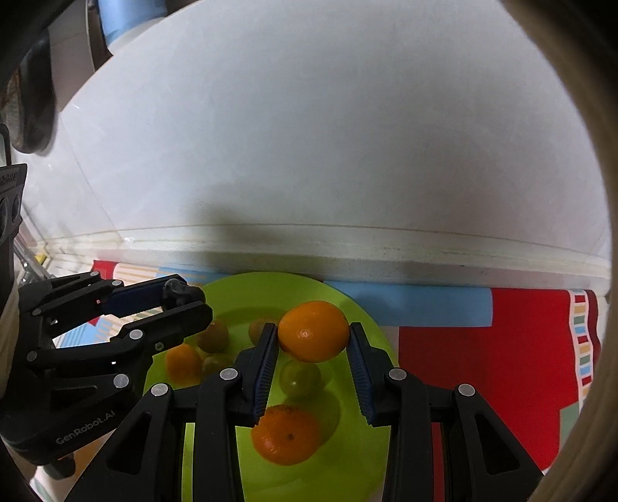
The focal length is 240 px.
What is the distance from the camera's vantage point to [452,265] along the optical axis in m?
0.167

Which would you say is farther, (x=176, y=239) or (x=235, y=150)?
(x=176, y=239)

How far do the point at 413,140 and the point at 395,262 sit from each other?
0.093 m

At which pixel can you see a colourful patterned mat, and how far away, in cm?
(483, 347), 15.1 cm

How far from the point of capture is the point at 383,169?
0.448ft

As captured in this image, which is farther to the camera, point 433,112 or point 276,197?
point 276,197

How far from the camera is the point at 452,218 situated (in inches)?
6.01

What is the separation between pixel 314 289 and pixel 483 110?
7.03 inches

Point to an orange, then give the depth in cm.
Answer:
(313,332), 10.0 cm

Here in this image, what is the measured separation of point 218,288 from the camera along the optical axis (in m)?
0.203

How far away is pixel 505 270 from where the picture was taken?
157 mm

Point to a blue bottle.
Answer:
(127, 19)

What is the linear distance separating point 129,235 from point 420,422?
1.077 feet

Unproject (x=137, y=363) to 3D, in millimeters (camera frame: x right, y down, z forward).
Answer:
(-74, 41, 74)

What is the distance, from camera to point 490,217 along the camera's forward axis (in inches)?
5.58

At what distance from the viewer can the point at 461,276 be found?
17.2 cm

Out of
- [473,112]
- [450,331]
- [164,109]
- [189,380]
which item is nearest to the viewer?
[473,112]

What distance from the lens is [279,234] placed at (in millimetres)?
193

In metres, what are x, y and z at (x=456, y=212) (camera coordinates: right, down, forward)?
(0.105, -0.039, 0.148)

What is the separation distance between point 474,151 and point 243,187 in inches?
6.36
